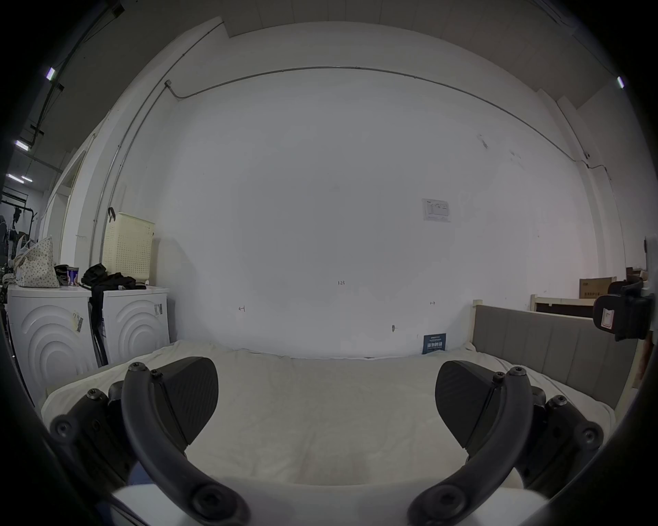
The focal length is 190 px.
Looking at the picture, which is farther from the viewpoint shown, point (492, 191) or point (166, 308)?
point (492, 191)

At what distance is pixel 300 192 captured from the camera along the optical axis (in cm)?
124.2

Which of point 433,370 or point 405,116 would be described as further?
point 405,116

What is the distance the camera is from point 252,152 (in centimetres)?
128.4

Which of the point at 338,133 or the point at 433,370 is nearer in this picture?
the point at 433,370

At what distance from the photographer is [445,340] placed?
1125 mm

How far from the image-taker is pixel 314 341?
1.15m

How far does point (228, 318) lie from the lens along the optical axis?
1.18 meters

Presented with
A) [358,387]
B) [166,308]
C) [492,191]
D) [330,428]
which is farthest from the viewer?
[492,191]

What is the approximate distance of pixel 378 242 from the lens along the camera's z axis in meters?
1.20

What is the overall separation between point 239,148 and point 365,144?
3.254ft

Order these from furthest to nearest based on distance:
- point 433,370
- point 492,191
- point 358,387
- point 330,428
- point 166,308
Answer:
point 492,191 > point 166,308 > point 433,370 > point 358,387 > point 330,428

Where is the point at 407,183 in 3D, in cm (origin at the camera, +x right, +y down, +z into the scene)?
(55.4, -57.2, 123.0)

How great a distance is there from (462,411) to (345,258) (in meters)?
1.15

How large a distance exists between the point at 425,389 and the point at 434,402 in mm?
113

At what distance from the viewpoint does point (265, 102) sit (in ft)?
4.36

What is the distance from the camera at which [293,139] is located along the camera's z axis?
4.200 ft

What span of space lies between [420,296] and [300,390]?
0.91 m

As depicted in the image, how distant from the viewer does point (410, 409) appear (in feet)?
1.74

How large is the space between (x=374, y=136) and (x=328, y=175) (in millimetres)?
516

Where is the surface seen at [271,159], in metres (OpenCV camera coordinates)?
(-0.430, -0.773, 1.271)

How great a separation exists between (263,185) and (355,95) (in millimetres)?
1189

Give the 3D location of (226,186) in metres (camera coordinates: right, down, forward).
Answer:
(-0.775, -0.584, 1.268)
